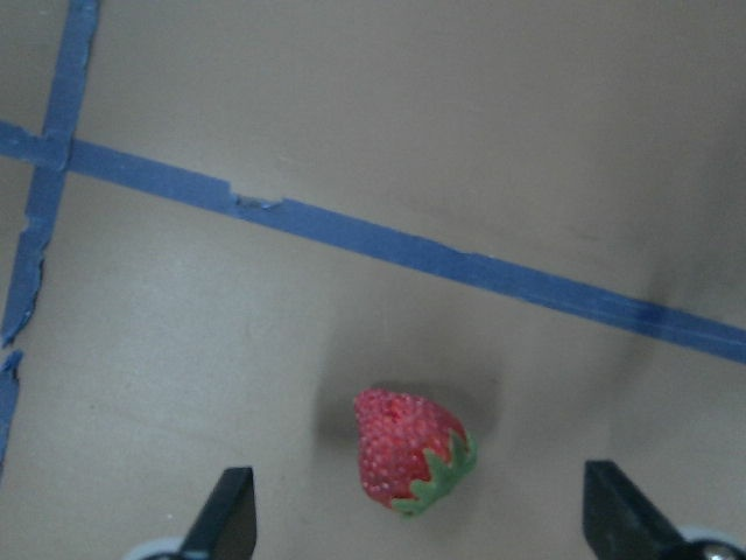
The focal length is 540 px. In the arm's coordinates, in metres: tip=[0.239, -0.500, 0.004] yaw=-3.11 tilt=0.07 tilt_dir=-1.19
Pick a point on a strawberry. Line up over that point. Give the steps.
Strawberry: at (415, 448)
Where the gripper would land: (415, 476)
Gap right in the picture ~ 0.000 m
Gap up in the picture ~ 0.016 m
Picture right, in the arm's axes = (cos(yaw), sin(yaw)) = (cos(-3.11), sin(-3.11)) = (-1.000, -0.032)
Picture up, in the arm's axes = (-sin(yaw), cos(yaw)) = (0.032, -1.000)
Move = gap right * picture right + gap up * picture up = 0.000 * (-1.000, -0.032) + 0.016 * (0.032, -1.000) = (0.001, -0.016) m
Target = tip + move = (0.239, -0.500) + (0.001, -0.016) = (0.240, -0.516) m
Length of the move = sqrt(0.001**2 + (-0.016)**2) = 0.016 m
Lined up before the move (within 0.02 m)? 0.016 < 0.02, so yes
